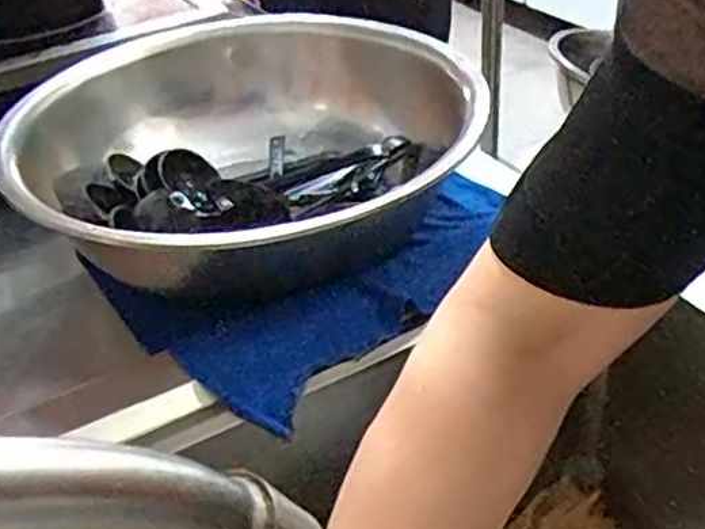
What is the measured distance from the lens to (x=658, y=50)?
0.860 ft

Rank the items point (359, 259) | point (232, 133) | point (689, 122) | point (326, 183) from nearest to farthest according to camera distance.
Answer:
point (689, 122), point (359, 259), point (326, 183), point (232, 133)

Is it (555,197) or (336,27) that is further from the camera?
(336,27)

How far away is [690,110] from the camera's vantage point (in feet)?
0.95

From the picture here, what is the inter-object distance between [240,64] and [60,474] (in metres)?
0.57

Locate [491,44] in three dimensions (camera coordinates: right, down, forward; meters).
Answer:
(0.316, -0.500, 1.709)

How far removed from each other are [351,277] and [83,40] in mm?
380

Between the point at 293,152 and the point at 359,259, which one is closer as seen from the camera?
the point at 359,259

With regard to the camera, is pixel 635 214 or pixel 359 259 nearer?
pixel 635 214

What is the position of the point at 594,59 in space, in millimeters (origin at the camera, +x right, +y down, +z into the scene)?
(559, -474, 1739)

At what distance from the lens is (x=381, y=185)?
0.63m

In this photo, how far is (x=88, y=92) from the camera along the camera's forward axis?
631 millimetres

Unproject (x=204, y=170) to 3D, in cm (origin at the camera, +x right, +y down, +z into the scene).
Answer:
(-11.8, -7.5, 60.3)

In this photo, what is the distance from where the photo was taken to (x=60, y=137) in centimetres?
61.8

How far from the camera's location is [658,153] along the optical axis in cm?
29.6

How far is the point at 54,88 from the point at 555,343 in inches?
18.63

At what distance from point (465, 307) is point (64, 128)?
438 millimetres

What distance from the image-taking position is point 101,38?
2.303 ft

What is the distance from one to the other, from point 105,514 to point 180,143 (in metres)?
0.61

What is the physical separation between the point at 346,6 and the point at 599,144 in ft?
3.48

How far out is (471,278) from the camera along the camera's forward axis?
12.72 inches

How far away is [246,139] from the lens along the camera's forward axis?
690mm

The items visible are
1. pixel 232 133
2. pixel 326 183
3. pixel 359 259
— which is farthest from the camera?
pixel 232 133
